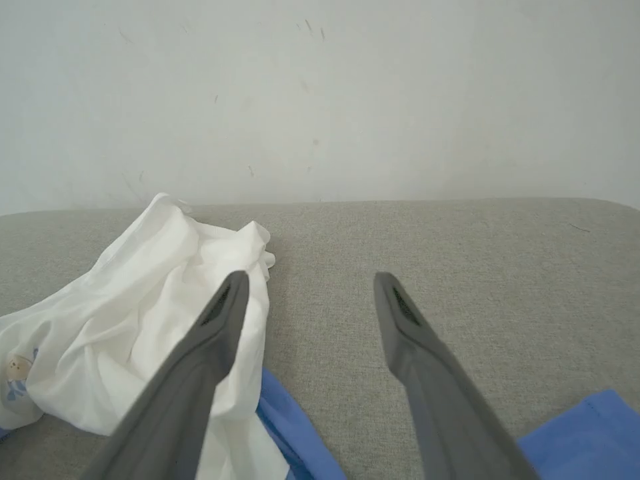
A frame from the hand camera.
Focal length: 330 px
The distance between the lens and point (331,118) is 20 inches.
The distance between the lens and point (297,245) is 15 inches.
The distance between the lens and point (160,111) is 21 inches.
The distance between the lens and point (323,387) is 9 inches.
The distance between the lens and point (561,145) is 20 inches.
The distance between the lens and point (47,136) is 24 inches.
